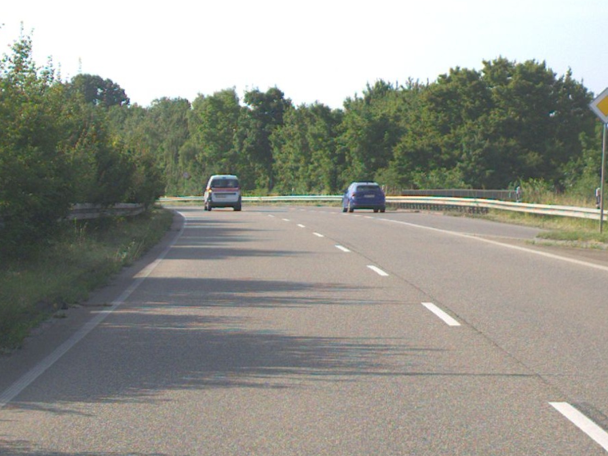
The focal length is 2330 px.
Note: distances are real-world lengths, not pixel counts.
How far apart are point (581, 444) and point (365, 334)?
877cm

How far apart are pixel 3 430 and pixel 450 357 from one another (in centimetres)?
594

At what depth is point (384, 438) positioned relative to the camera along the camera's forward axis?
519 inches

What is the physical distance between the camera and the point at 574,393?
1584 centimetres

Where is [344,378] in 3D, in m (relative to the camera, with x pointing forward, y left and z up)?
(16.78, -0.29, -1.08)

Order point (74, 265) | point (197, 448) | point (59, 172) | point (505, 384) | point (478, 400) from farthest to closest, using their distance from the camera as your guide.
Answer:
point (59, 172)
point (74, 265)
point (505, 384)
point (478, 400)
point (197, 448)

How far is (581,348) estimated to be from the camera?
19752 millimetres

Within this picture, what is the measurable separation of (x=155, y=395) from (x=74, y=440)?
2544 mm

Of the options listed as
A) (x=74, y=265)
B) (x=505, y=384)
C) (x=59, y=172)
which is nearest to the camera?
(x=505, y=384)

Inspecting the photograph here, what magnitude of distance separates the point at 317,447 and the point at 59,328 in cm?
970

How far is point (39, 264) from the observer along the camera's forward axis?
92.4 feet

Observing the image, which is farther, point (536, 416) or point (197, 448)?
point (536, 416)

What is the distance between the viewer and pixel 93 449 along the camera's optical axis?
41.4 ft

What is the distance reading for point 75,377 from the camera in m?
16.9

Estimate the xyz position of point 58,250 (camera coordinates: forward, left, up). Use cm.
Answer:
(2880, 303, -27)

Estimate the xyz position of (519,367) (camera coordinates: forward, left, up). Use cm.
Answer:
(1791, -166, -107)

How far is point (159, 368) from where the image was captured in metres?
17.7

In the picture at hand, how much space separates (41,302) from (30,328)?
234 centimetres

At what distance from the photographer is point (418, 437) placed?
1322cm

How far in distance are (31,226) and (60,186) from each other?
136 cm

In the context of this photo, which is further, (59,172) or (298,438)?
(59,172)

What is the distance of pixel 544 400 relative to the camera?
15.3 metres

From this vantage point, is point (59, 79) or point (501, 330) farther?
point (59, 79)
